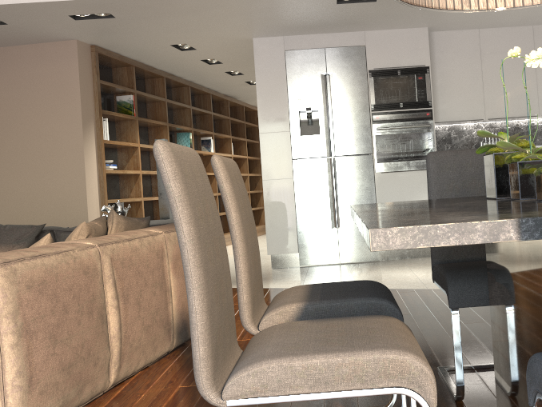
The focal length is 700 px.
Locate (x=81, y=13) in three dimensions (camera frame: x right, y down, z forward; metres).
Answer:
(-1.65, -1.67, 6.35)

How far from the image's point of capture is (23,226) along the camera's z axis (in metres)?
4.78

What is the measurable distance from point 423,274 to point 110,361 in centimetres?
362

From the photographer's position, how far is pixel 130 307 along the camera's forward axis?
11.0 feet

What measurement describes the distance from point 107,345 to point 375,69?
514cm

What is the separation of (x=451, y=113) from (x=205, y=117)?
469 cm

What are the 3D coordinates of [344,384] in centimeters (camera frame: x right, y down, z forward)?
(15, 38, 147)

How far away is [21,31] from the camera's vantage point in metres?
6.91

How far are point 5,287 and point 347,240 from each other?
17.4 feet

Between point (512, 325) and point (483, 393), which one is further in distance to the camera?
point (483, 393)

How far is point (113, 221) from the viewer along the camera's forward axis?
394 centimetres

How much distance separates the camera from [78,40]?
290 inches

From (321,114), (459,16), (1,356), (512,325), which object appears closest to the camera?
(512,325)

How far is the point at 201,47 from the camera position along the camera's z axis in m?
7.99

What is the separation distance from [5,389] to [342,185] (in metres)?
5.35

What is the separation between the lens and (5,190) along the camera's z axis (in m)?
7.58

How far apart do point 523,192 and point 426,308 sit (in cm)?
271

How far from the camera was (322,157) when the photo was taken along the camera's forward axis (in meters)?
7.64

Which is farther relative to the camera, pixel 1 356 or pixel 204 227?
pixel 1 356

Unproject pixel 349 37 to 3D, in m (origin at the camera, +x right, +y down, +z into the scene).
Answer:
(0.85, -1.79, 7.52)

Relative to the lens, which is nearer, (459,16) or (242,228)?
(242,228)

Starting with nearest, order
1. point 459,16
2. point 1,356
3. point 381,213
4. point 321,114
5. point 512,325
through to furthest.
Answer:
point 381,213 < point 512,325 < point 1,356 < point 459,16 < point 321,114

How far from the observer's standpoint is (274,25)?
23.2 feet
